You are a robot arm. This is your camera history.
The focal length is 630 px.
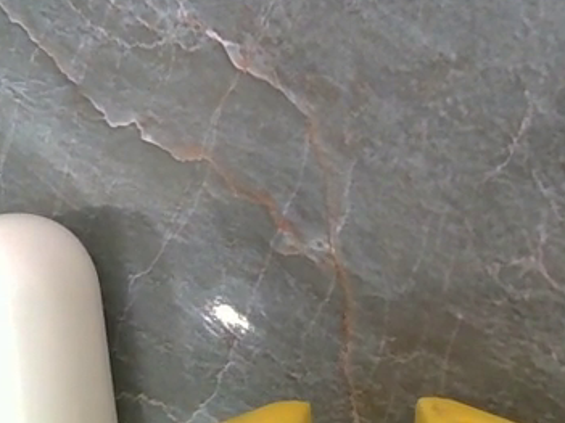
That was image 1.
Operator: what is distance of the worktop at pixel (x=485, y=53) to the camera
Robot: 8.4 centimeters
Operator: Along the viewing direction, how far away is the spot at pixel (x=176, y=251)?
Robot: 11.2 centimeters
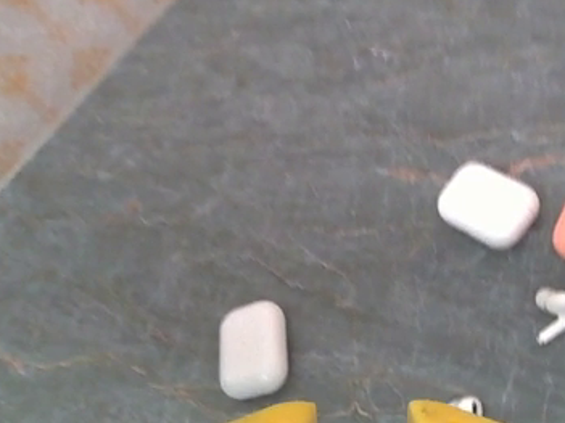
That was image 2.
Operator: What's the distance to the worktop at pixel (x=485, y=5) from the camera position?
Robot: 48.8 centimeters
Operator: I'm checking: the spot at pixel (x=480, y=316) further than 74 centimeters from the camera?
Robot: no
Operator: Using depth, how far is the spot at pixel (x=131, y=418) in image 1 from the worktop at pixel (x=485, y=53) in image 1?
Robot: 8.9 centimeters
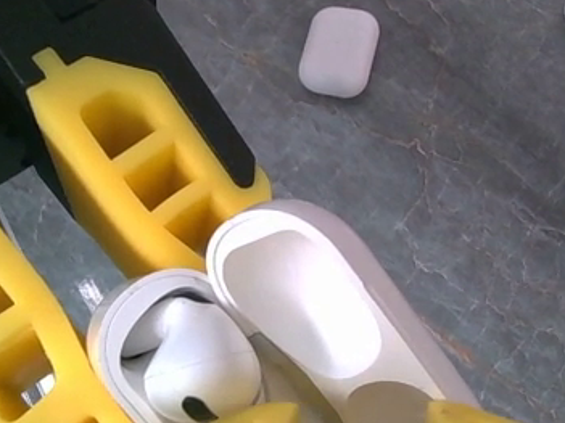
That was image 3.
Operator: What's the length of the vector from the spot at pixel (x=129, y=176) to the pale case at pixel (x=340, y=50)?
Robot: 30.1 centimeters
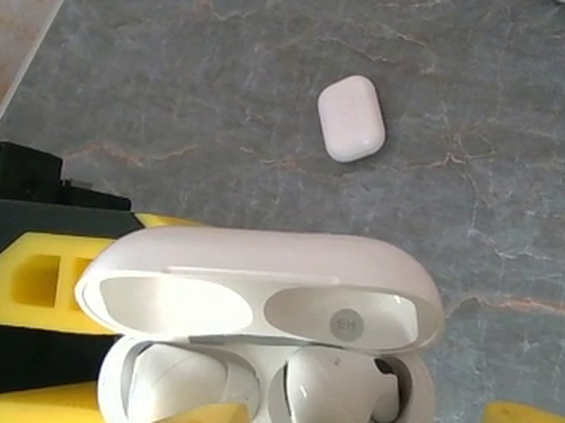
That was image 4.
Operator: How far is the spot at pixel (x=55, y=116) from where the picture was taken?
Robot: 63.1 centimeters
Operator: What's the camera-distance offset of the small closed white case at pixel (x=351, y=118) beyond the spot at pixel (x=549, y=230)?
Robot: 6.5 centimeters
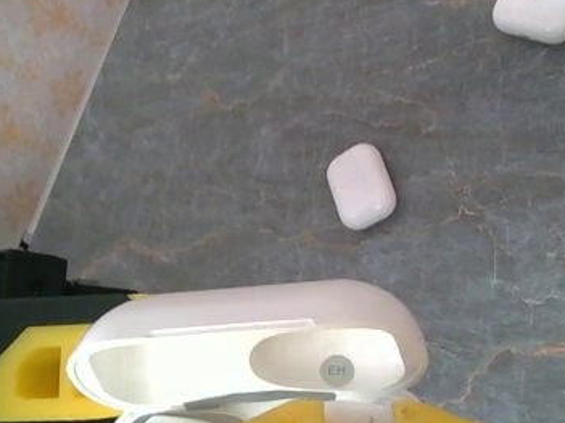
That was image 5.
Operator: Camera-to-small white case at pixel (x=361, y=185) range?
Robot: 44.3 centimeters
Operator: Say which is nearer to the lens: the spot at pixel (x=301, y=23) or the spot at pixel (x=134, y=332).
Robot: the spot at pixel (x=134, y=332)
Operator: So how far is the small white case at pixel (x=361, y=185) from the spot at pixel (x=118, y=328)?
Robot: 34.6 centimeters
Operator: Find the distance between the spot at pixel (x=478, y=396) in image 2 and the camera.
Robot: 33.7 centimeters
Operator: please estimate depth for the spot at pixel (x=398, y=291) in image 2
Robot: 39.3 centimeters
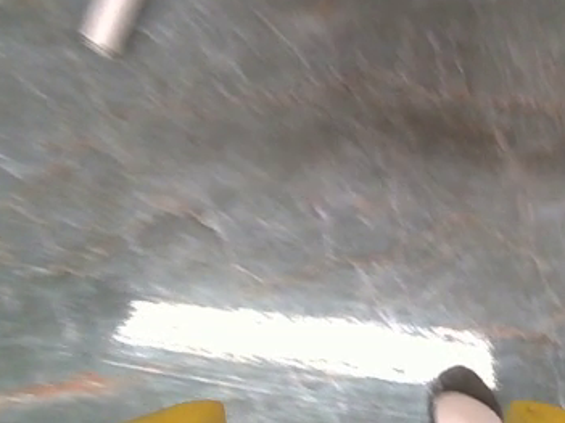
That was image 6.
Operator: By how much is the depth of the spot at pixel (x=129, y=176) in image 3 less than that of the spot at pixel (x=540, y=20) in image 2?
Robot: 34.6 centimeters
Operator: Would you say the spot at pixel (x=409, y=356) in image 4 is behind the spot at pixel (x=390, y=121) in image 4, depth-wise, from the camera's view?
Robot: no
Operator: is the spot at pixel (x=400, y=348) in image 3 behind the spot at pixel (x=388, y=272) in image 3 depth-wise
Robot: no
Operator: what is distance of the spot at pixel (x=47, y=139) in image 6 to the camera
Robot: 15.3 centimeters
